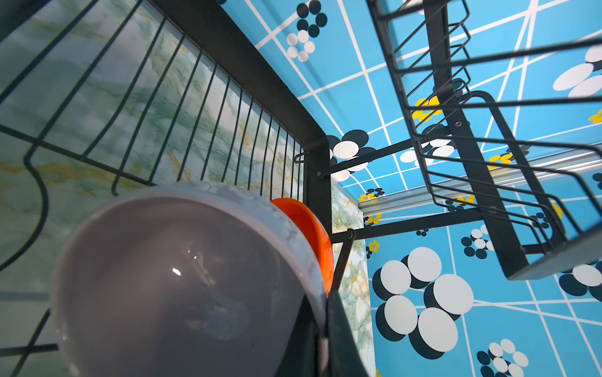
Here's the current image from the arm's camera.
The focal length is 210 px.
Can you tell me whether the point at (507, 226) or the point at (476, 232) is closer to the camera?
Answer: point at (507, 226)
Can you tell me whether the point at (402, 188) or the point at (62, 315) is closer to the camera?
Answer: point at (62, 315)
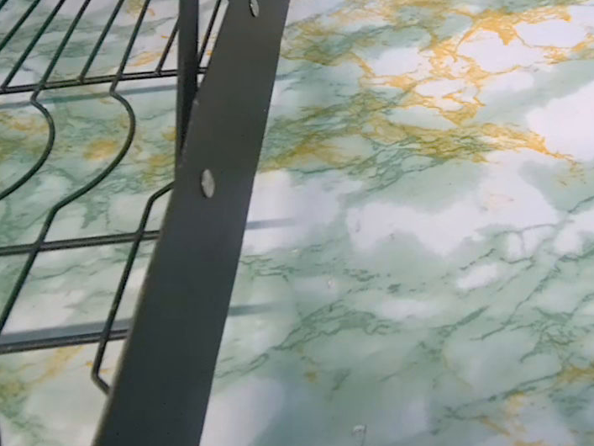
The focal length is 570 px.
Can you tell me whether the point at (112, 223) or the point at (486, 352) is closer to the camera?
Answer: point at (486, 352)
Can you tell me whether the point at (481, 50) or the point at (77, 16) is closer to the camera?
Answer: point at (481, 50)
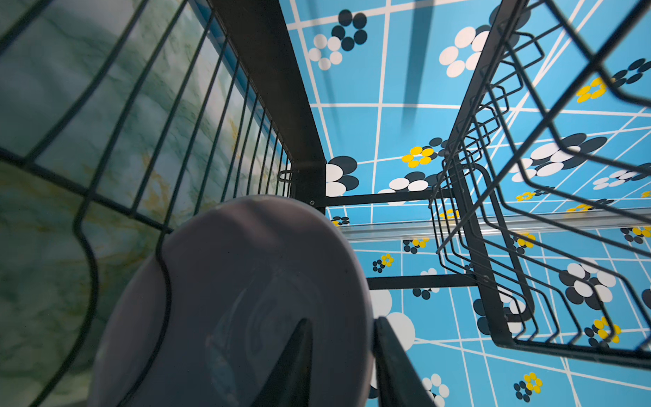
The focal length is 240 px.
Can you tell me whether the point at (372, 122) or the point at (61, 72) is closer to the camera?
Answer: point at (61, 72)
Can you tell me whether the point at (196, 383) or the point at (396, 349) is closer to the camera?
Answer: point at (396, 349)
